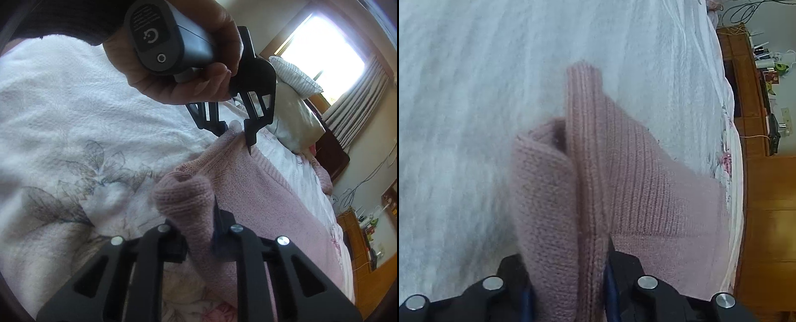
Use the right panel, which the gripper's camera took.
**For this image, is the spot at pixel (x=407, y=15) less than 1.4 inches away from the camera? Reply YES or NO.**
NO

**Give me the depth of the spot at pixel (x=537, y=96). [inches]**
approximately 4.8 inches

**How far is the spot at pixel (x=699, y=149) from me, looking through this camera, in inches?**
approximately 14.0 inches

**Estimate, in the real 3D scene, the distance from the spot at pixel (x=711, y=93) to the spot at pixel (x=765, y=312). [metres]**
approximately 1.845 metres

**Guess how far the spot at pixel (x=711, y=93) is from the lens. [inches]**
approximately 16.8 inches

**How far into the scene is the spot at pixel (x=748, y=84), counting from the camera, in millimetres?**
approximately 1792 millimetres

